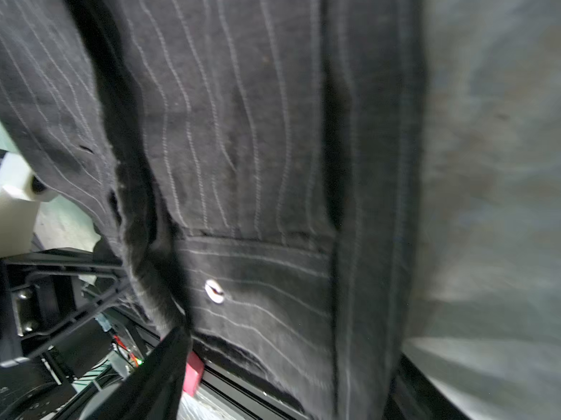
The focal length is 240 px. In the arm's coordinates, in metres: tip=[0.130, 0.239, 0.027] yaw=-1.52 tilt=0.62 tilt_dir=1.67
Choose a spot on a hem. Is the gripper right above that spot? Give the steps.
Hem: at (257, 250)
Where the gripper would land: (276, 328)
Offset right in the image: about -0.010 m
Offset up in the image: about 0.032 m
Image right, in the arm's axes = (cos(yaw), sin(yaw)) = (cos(-1.52), sin(-1.52)) = (0.051, -0.999)
Image up, in the arm's axes = (-sin(yaw), cos(yaw)) = (0.999, 0.051)
Move = offset right * image right + offset up * image up = -0.010 * (0.051, -0.999) + 0.032 * (0.999, 0.051) = (0.031, 0.012) m
New position = tip + move = (0.130, 0.239) + (0.031, 0.012) = (0.161, 0.251) m
Distance to move = sqrt(0.031^2 + 0.012^2) = 0.033 m
Lined up (within 0.02 m)? 0.033 >= 0.02, so no
